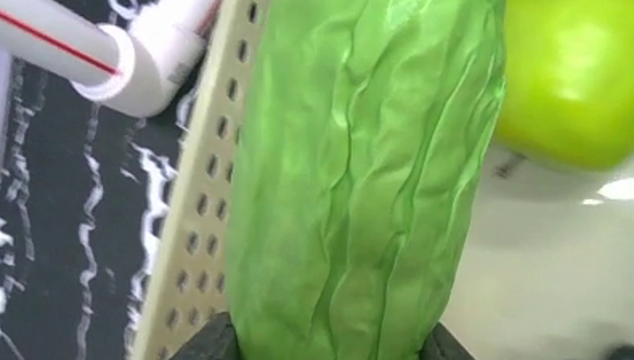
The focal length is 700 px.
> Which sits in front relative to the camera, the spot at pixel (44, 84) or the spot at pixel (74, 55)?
the spot at pixel (74, 55)
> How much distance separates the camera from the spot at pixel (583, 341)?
28.2 cm
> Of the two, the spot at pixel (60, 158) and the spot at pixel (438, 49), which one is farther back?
the spot at pixel (60, 158)
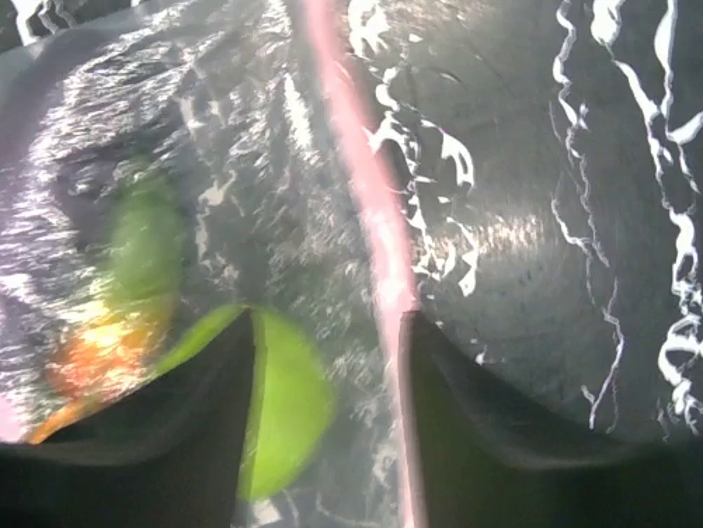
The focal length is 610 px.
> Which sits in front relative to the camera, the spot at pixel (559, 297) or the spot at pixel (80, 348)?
the spot at pixel (80, 348)
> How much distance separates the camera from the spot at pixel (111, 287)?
22.6 cm
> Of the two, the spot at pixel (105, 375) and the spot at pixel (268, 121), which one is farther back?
the spot at pixel (268, 121)
